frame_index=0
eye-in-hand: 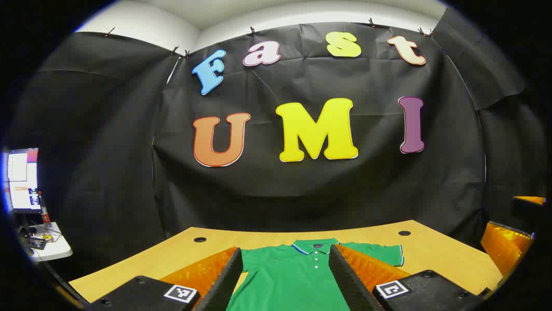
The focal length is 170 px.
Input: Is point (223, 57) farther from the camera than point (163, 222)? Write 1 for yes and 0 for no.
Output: 1
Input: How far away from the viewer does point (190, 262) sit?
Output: 37.6 centimetres
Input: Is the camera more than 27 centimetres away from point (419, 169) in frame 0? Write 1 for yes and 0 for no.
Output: 1
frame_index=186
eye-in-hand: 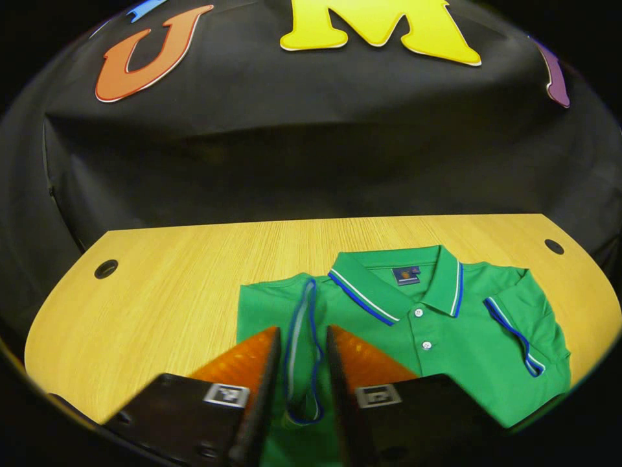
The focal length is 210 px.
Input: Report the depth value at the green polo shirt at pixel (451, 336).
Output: 14.1 centimetres
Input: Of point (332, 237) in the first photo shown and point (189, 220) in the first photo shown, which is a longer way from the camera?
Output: point (189, 220) in the first photo shown
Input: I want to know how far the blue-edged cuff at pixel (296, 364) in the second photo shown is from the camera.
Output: 13.6 centimetres
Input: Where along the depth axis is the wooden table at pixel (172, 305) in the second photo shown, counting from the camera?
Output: 18.9 centimetres
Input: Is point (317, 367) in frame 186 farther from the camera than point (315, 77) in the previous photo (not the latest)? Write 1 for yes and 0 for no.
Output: 0
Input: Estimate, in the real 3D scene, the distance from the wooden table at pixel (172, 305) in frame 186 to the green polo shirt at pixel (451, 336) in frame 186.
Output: 30.0 centimetres
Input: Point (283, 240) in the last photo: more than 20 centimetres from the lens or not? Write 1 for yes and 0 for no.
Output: 1
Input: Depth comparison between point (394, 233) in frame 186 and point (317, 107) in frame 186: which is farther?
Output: point (394, 233) in frame 186
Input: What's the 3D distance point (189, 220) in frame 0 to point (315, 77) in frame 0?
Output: 103.6 centimetres
